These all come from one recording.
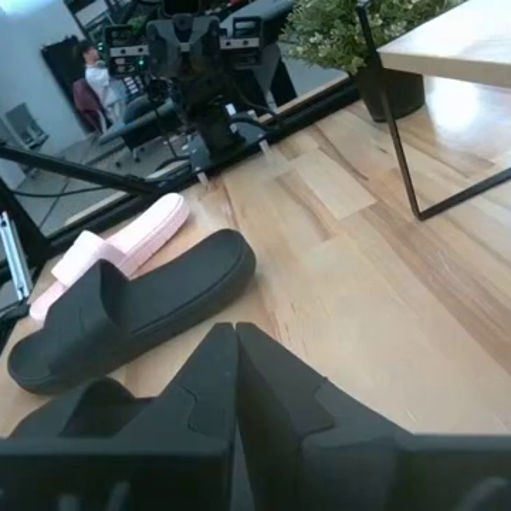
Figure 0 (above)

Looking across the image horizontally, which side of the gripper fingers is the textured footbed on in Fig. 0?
Left.

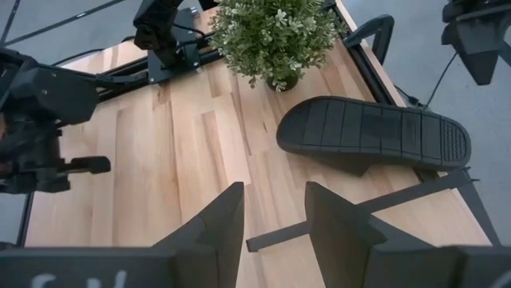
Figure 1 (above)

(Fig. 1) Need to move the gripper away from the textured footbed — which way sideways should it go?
Left.

